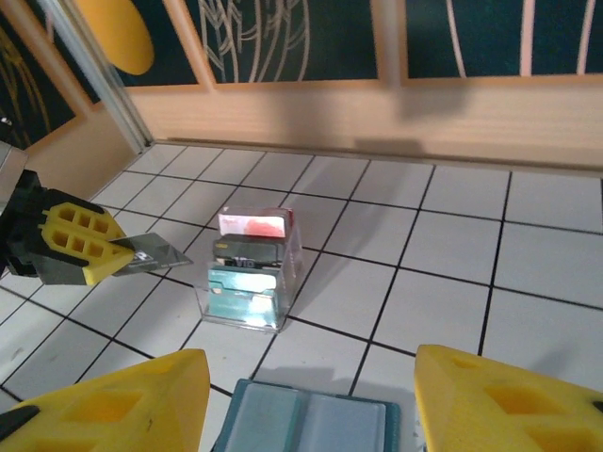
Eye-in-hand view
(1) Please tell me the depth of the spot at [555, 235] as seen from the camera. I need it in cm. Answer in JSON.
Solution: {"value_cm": 41.2}
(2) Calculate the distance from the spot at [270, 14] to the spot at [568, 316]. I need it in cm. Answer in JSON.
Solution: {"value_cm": 53.3}
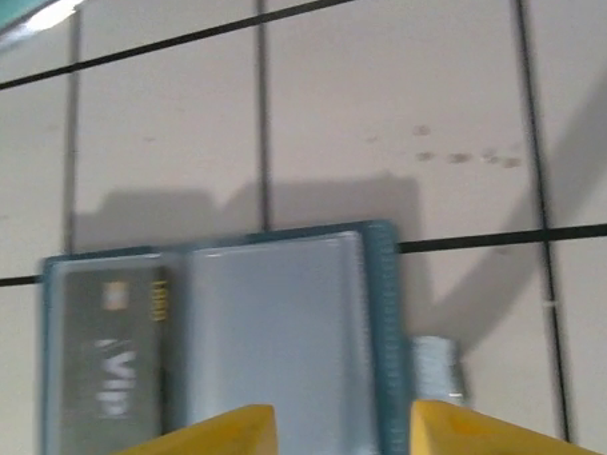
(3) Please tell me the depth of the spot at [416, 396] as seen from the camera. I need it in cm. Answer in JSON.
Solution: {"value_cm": 17.1}
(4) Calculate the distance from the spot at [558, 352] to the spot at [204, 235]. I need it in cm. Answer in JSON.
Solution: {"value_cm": 13.6}
